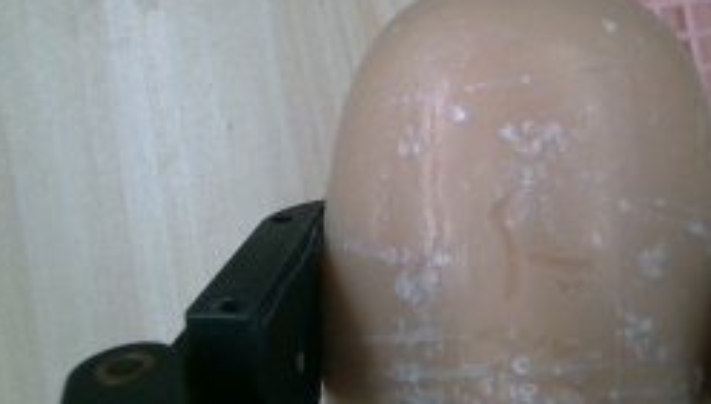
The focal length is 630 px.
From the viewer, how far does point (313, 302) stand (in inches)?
3.20

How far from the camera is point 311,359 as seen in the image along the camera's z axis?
0.267 feet

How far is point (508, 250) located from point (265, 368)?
0.095 feet

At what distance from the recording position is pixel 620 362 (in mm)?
67

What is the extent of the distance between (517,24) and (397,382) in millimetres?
45

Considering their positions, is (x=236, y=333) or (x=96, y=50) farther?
(x=96, y=50)

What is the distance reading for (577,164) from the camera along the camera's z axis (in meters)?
0.067

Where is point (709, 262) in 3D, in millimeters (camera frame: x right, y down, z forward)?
(46, 8, 74)

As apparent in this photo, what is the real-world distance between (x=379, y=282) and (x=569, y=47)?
0.036m

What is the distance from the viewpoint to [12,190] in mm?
196

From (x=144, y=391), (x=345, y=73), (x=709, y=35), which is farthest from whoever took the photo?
(x=345, y=73)

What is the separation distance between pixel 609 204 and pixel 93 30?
17.4 cm

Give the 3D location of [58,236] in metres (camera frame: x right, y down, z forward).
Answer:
(-0.084, 0.010, 0.194)

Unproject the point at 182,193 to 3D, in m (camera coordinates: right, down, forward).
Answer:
(-0.049, -0.003, 0.190)

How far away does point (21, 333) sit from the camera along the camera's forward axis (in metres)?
0.193

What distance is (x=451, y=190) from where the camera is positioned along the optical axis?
0.232 feet

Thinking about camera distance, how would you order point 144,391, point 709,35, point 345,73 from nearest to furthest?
point 144,391, point 709,35, point 345,73

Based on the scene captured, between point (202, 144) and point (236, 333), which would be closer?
point (236, 333)

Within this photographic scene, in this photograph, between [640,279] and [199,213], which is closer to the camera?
[640,279]

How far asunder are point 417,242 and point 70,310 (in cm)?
15.1

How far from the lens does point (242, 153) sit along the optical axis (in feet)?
0.620

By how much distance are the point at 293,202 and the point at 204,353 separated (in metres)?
0.119

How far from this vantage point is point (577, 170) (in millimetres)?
67
